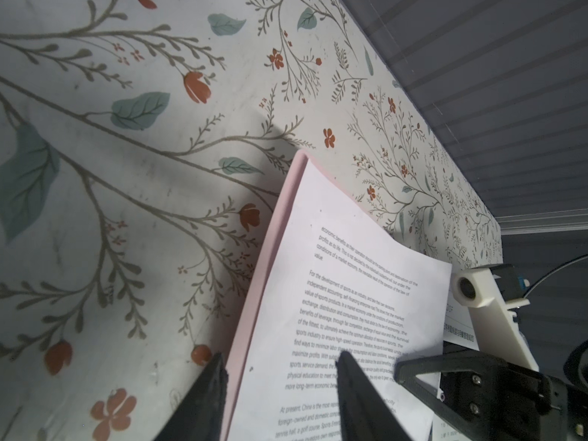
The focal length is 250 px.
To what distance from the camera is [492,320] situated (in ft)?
0.806

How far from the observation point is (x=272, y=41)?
0.185 meters

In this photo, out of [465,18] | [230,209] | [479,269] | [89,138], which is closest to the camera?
[89,138]

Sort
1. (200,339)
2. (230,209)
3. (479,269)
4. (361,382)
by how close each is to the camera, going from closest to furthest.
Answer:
(361,382) → (200,339) → (230,209) → (479,269)

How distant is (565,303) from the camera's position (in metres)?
0.639

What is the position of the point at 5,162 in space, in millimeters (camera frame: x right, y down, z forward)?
(-103, -19, 84)

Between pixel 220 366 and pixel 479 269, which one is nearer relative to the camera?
pixel 220 366

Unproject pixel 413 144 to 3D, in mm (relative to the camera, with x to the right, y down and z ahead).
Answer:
(161, -96, 352)

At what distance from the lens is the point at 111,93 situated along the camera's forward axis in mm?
110

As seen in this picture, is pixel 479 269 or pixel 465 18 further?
pixel 465 18

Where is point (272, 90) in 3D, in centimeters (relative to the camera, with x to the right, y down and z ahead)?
(-1.6, -8.6, 18.0)

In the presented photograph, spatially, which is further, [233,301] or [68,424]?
[233,301]

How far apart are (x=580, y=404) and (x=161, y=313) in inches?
13.07

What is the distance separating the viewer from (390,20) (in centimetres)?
31.7

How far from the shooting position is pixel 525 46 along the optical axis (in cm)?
32.5

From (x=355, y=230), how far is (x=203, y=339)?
0.445 feet

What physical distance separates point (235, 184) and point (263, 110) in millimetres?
56

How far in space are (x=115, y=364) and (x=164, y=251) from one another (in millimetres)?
47

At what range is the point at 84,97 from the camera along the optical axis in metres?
0.103

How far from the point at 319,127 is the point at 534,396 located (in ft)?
0.839

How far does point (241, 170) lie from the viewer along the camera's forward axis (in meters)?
0.154

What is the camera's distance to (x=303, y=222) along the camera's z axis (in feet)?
0.548

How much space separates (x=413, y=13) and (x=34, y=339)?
0.418m
